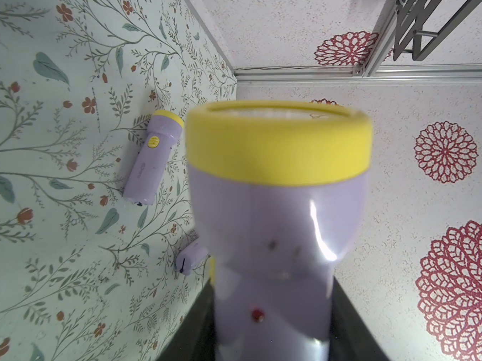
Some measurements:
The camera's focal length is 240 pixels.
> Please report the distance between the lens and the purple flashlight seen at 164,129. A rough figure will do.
approx. 0.32 m
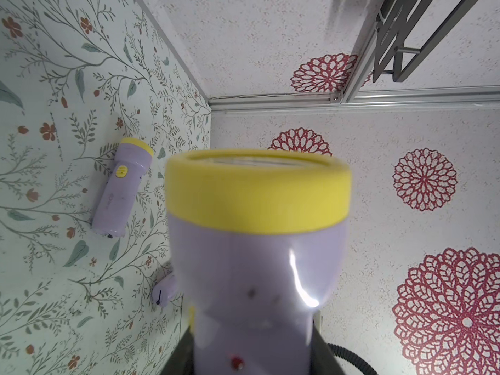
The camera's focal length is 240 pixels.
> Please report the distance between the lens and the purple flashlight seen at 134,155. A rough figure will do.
approx. 0.30 m
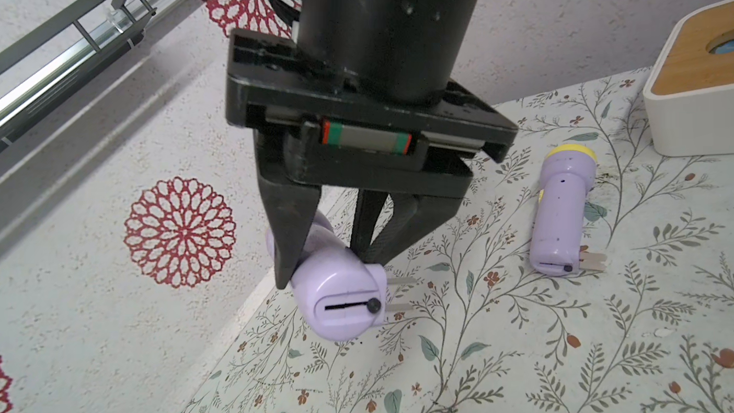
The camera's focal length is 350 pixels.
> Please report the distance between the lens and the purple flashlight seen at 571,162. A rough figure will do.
approx. 0.33 m
